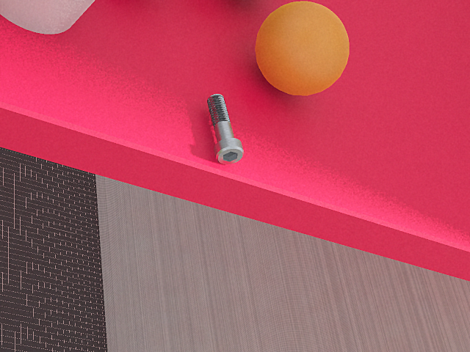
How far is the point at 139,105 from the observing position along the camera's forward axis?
519mm

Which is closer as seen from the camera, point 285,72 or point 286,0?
point 285,72

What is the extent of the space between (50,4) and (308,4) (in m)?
0.163

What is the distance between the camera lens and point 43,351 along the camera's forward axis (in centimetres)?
129.1

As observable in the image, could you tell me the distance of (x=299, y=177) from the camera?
0.563 meters

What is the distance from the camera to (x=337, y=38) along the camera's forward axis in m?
0.573

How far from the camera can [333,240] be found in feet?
1.938

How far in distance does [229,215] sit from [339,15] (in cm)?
49.8

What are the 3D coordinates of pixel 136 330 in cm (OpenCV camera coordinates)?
(-12.9, 20.4, 129.5)

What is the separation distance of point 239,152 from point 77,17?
110 millimetres

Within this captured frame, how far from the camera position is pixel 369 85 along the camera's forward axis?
67.4cm

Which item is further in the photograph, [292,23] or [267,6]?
[267,6]

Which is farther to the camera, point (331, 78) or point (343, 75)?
point (343, 75)

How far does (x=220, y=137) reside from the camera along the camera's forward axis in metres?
0.527

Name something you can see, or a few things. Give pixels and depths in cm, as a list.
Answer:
- bolt [224, 132]: 52.8 cm

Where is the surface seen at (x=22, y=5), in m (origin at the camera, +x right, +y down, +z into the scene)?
(-0.106, -0.085, 0.492)

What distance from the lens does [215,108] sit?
0.539m
